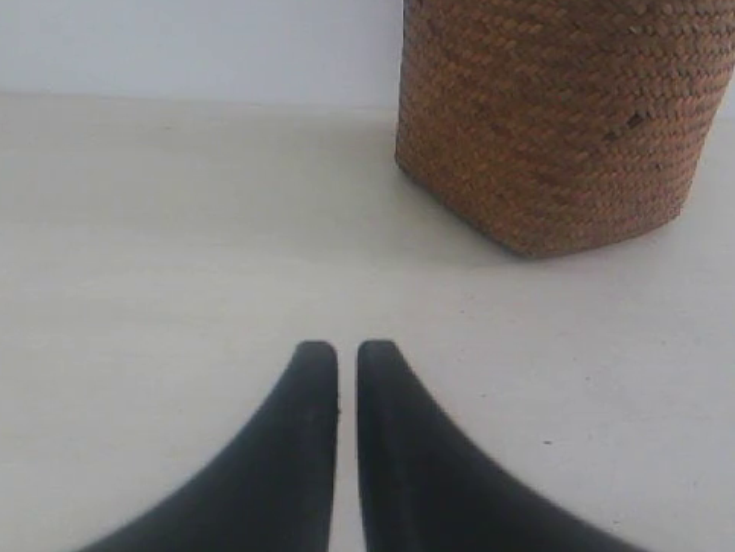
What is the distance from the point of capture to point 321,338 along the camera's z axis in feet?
1.367

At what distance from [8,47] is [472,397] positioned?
19.32 inches

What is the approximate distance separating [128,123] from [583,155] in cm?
36.9

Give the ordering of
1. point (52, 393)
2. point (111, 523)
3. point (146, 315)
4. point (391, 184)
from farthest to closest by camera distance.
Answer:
1. point (391, 184)
2. point (146, 315)
3. point (52, 393)
4. point (111, 523)

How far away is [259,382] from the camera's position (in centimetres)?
38.4

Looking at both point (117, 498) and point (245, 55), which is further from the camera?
point (245, 55)

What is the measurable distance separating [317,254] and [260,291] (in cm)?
5.2

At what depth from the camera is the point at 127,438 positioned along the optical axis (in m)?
0.349

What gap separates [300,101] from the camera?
0.671 metres

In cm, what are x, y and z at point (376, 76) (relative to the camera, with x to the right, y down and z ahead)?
(0.8, -17.9, 66.4)

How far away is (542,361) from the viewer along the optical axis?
0.416 m

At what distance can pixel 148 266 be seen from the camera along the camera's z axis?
454 millimetres

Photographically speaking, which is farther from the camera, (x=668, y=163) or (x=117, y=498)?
(x=668, y=163)

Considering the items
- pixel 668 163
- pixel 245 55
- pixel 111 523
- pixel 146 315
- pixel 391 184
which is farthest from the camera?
pixel 245 55

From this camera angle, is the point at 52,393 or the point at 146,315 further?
the point at 146,315

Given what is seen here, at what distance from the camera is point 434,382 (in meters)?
0.395

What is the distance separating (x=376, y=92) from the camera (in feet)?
2.204

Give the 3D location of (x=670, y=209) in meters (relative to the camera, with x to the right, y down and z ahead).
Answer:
(0.209, -0.047, 0.524)

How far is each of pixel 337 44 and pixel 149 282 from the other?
0.303 meters

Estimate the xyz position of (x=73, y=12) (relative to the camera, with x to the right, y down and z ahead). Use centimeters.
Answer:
(-24.2, -21.7, 60.2)

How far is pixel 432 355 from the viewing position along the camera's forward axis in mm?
412

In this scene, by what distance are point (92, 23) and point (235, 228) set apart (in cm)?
25.4

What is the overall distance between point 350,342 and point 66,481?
0.157m
